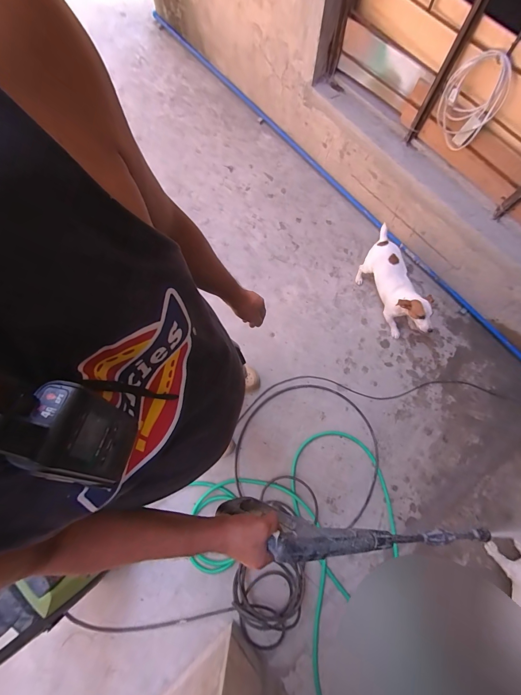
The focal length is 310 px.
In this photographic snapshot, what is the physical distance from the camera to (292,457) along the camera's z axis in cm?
139.7

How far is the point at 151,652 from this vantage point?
1.209 meters

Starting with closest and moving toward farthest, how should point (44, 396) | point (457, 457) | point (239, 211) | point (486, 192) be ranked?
point (44, 396) → point (486, 192) → point (457, 457) → point (239, 211)

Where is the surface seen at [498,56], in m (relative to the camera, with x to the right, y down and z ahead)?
(0.774, -0.945, 0.996)

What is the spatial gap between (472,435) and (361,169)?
4.643ft

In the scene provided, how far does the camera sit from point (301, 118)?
166.4 centimetres

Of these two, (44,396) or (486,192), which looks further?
(486,192)

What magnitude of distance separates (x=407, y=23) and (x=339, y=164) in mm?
572

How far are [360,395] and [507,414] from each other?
2.262 ft

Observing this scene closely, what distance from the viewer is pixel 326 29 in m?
1.294

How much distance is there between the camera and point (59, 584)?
89.4 cm

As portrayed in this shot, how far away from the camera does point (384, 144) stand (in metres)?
1.475

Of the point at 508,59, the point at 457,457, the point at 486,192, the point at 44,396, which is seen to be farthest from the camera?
the point at 457,457

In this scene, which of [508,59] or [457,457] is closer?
[508,59]

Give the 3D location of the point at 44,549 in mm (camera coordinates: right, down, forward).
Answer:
(-252, 235, 357)

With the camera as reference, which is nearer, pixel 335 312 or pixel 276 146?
pixel 335 312

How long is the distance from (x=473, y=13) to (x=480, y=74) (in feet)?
0.555

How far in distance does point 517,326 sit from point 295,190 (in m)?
1.345

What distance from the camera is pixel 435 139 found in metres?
1.309

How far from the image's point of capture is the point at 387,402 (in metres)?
1.478

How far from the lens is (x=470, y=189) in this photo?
51.73 inches

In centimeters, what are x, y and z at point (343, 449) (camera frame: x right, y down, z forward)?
(38.5, 47.2, 141.4)

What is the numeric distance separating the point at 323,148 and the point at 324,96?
0.232 metres
